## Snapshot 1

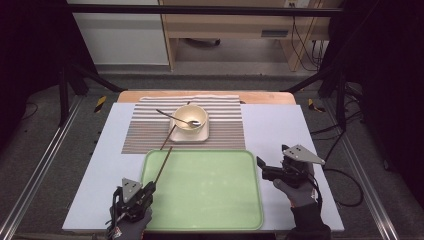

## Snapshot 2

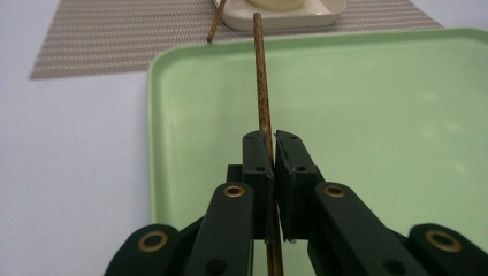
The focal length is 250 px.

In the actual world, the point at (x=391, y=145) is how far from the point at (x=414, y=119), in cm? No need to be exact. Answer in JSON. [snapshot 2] {"value_cm": 4}
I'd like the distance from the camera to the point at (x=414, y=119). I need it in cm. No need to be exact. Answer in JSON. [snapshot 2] {"value_cm": 20}
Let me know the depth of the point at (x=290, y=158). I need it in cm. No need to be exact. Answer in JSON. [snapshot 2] {"value_cm": 8}
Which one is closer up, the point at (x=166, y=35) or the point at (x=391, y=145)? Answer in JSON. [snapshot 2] {"value": "point at (x=391, y=145)"}
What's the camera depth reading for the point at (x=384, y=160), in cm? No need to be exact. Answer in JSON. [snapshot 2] {"value_cm": 17}
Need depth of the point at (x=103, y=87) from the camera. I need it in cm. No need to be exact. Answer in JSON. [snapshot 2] {"value_cm": 20}
